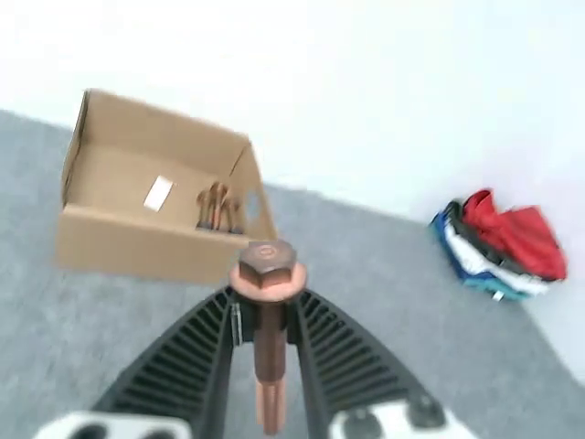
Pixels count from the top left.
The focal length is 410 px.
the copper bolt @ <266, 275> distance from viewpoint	113 mm
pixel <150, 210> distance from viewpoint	437 mm
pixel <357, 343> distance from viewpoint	97 mm
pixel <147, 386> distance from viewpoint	86 mm
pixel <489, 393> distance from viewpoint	507 mm
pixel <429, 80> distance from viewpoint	558 mm
